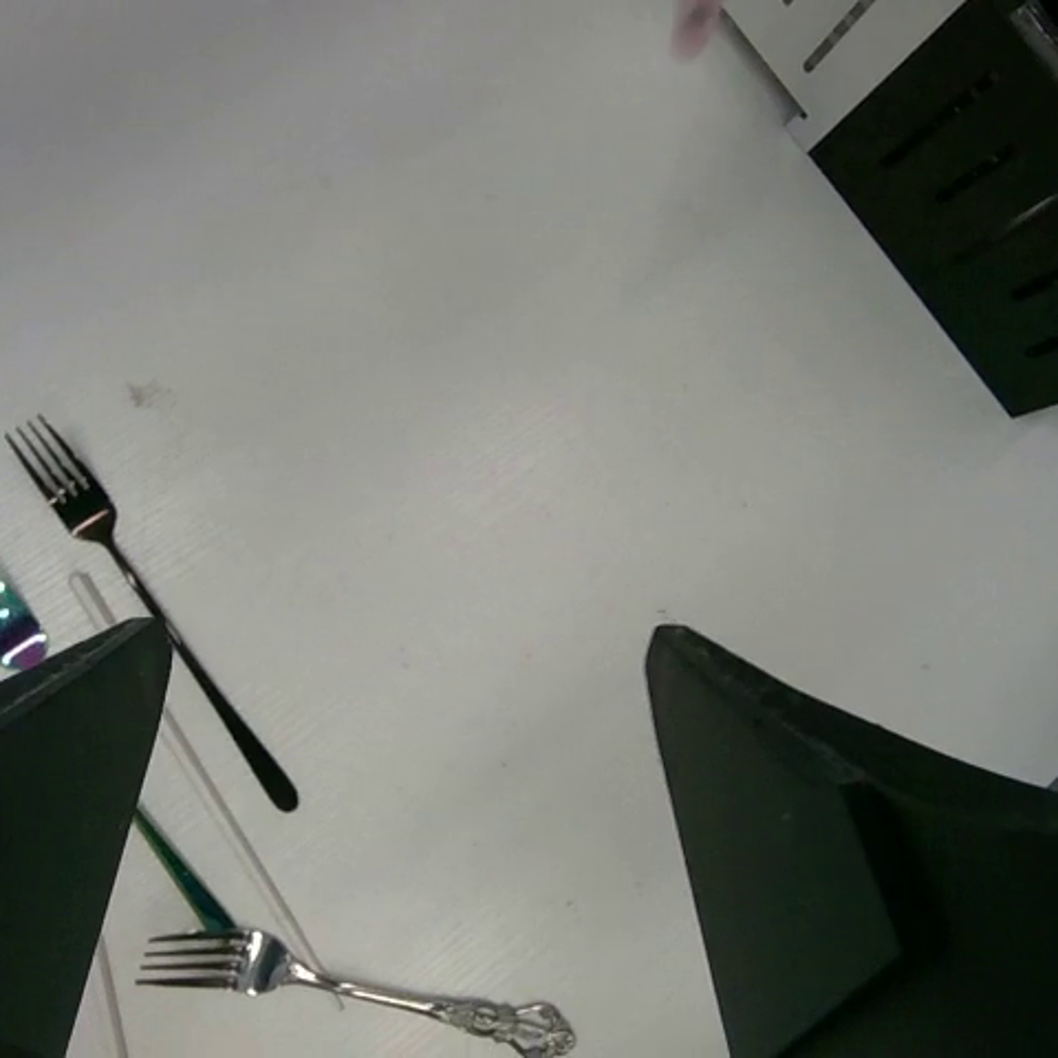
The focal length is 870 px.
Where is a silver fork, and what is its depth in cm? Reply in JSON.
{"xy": [236, 959], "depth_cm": 38.4}
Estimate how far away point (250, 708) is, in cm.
40.0
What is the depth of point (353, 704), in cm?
40.8
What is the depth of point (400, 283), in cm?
43.5
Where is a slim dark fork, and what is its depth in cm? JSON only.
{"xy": [80, 501], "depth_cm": 39.7}
